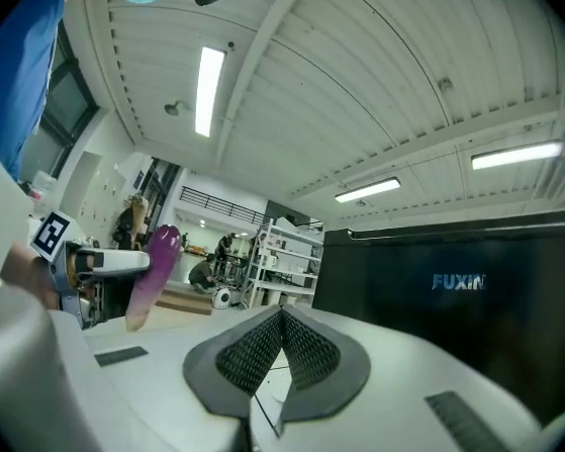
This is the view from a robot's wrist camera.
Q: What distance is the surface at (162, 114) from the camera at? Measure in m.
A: 1.82 m.
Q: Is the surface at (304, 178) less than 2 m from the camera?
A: Nope.
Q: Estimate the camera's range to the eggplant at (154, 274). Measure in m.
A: 0.16 m.
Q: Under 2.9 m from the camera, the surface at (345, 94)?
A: Yep.
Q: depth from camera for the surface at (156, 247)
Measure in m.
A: 0.17 m.
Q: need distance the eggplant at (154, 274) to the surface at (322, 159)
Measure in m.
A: 2.61 m.
